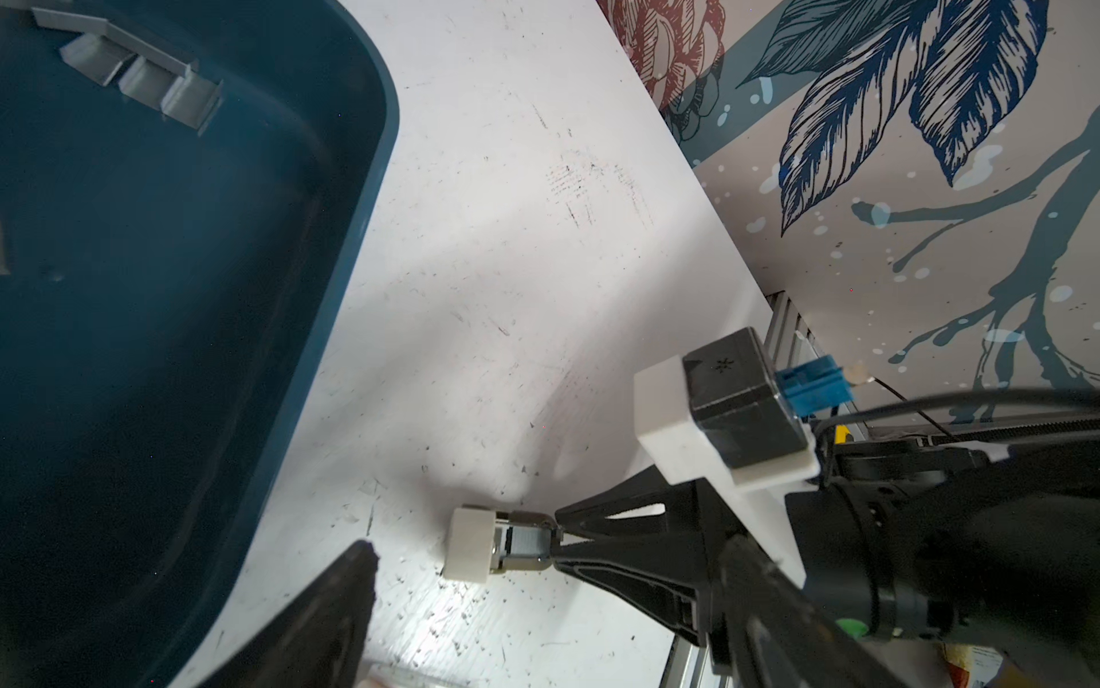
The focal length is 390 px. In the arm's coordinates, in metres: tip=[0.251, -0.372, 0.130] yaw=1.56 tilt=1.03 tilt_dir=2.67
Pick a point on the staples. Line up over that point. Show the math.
Staples: at (142, 77)
Spot straight below the gripper: (393, 540)
Gap right in the picture ≈ -0.134 m
Gap up in the picture ≈ 0.171 m
Picture right, in the arm's axes = (cos(yaw), sin(yaw)) = (cos(1.56), sin(1.56)) = (0.011, 1.000)
Picture up, in the arm's axes = (-sin(yaw), cos(yaw)) = (-1.000, 0.011)
Move = gap right × picture right + gap up × picture up = -0.134 × (0.011, 1.000) + 0.171 × (-1.000, 0.011) = (-0.172, -0.132) m
Target = tip + move = (0.251, -0.372) + (-0.172, -0.132) = (0.079, -0.504) m
Distance to move = √((-0.172)² + (-0.132)²) = 0.217 m
Lined up already (within 0.02 m)? 0.217 ≥ 0.02, so no
